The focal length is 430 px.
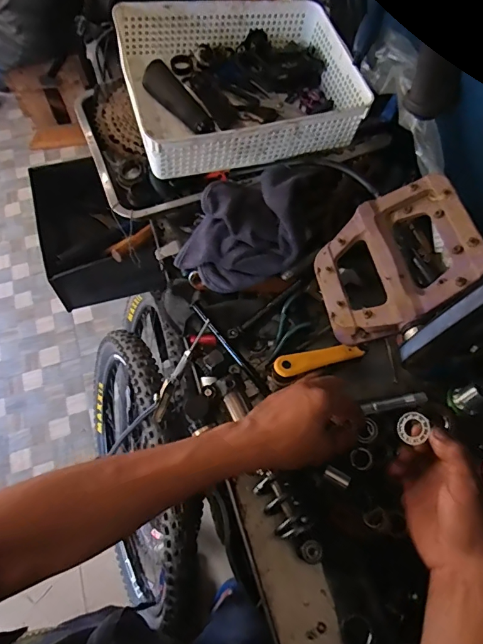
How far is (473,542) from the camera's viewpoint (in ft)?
1.17

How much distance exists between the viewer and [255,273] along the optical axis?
0.57 m

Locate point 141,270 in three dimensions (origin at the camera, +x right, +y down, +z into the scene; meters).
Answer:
(-0.216, -0.110, 0.930)

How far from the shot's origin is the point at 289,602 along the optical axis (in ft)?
1.56

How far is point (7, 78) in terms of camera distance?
5.314 feet

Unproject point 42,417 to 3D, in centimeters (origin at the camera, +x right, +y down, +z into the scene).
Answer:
(-65.1, 31.3, 141.1)

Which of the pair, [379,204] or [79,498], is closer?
[379,204]

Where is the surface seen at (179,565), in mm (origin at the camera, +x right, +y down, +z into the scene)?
(-106, 420, 735)

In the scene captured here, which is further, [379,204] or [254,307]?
[254,307]

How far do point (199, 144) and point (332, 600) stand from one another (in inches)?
22.21

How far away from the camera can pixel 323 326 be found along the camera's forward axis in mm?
635

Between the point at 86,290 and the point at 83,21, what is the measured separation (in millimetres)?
557

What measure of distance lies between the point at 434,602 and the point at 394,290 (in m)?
0.28

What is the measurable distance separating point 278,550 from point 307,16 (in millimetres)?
786

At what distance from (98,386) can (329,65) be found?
0.99 m

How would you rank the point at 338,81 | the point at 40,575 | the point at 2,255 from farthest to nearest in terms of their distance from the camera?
the point at 2,255, the point at 338,81, the point at 40,575

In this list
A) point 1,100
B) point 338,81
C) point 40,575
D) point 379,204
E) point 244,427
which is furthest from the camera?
point 1,100

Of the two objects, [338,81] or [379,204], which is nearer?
[379,204]

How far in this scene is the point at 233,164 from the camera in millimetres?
619

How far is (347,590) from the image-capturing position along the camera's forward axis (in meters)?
0.48

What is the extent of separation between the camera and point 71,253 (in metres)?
0.85

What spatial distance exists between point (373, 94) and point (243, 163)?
204 mm

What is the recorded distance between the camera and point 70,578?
1231 millimetres
